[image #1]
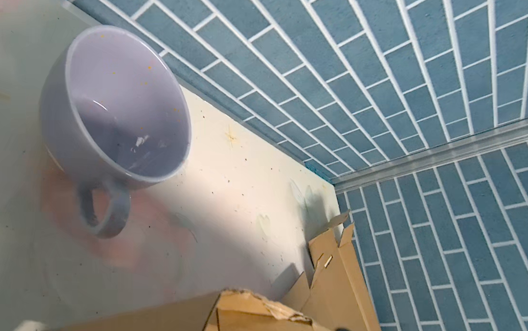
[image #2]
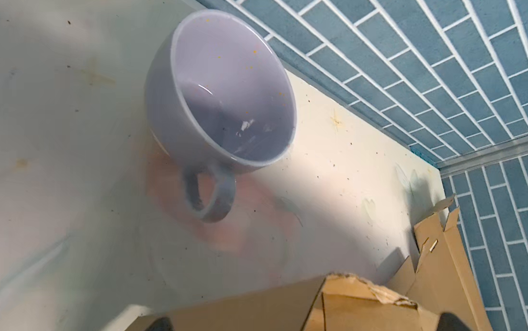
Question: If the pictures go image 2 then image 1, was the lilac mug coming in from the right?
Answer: yes

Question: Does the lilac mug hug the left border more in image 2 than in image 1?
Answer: no

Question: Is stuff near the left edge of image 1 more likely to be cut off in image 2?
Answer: no

